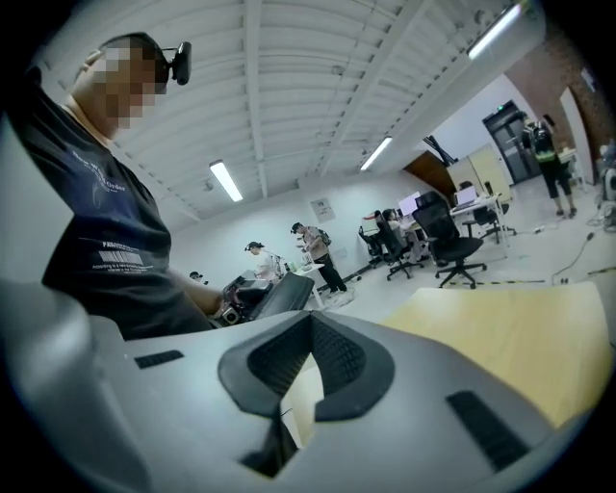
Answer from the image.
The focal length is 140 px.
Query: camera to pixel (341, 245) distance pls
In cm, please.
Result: 353.9 cm
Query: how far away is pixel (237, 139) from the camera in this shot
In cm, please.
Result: 169.6 cm
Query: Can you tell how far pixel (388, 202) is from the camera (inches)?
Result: 160.6 in
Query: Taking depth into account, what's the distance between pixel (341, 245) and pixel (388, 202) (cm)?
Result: 218.5 cm
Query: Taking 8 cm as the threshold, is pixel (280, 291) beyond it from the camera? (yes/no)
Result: yes
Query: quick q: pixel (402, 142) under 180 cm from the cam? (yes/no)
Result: no
